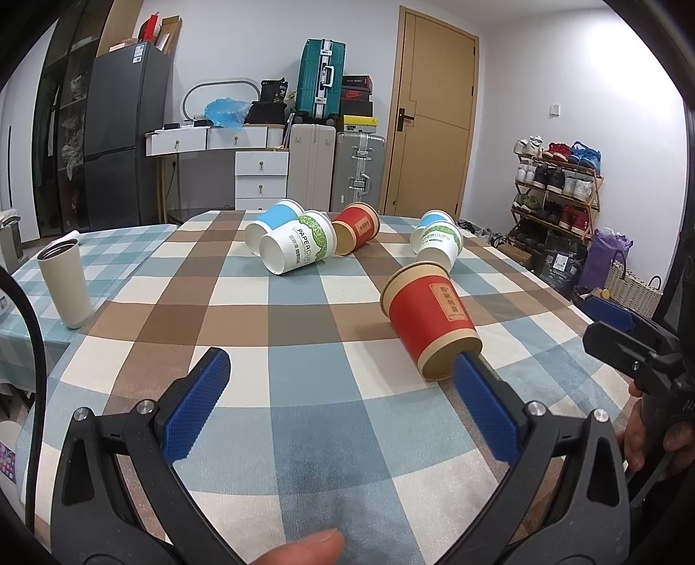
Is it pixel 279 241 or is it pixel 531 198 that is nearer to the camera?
pixel 279 241

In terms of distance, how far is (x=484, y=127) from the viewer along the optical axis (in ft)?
7.230

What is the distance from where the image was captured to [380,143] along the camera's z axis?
5.559 feet

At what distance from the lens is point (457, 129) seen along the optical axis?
2.285 metres

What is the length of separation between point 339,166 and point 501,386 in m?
1.828

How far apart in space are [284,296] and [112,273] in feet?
1.584

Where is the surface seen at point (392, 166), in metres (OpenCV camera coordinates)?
(0.479, -1.002, 2.324)

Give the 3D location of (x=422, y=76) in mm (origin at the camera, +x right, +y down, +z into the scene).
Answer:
(783, -1903, 1965)

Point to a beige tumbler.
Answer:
(65, 283)

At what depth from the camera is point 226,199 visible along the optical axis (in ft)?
6.570

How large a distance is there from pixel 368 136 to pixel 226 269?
1649mm

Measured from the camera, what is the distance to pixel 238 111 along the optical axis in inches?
58.51

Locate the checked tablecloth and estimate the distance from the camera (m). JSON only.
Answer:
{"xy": [304, 370], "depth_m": 0.204}

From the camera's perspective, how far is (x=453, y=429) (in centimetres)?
15.8

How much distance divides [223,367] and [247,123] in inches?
71.33

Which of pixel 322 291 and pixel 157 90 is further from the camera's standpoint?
pixel 157 90

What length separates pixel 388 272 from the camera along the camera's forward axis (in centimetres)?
38.5

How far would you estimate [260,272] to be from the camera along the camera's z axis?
1.135 ft

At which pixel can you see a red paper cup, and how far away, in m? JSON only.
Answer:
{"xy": [430, 317], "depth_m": 0.195}

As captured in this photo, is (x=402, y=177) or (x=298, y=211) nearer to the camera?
(x=298, y=211)
